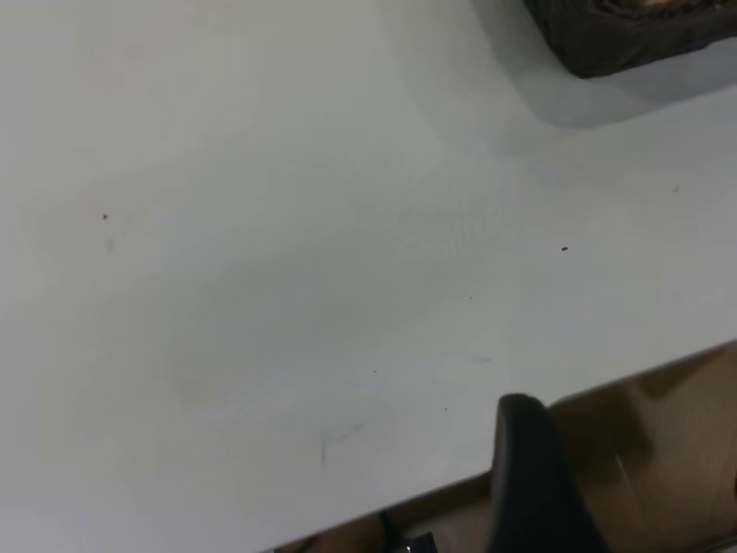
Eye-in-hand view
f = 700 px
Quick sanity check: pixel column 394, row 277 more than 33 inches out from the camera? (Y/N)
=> N
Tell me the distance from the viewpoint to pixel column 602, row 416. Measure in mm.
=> Close to 1198 millimetres.
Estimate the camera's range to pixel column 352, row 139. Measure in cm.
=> Around 48.2 centimetres.
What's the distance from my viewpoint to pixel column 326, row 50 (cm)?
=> About 50.8 centimetres.
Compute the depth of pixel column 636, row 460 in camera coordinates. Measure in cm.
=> 117.5 centimetres.
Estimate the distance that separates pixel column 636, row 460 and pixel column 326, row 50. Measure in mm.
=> That's roughly 933 millimetres.
